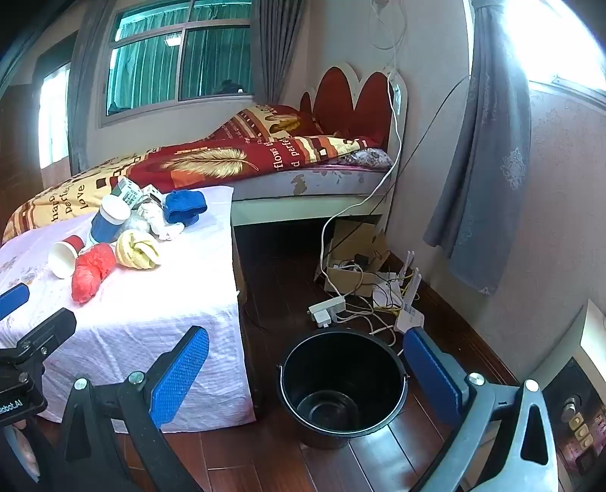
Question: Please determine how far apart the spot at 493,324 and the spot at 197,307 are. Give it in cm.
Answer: 85.4

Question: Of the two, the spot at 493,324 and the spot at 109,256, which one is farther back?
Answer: spot at 493,324

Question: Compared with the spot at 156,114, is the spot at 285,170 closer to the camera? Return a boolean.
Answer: True

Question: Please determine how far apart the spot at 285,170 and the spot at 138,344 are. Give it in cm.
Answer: 70.0

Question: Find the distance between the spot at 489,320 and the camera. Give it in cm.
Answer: 59.6

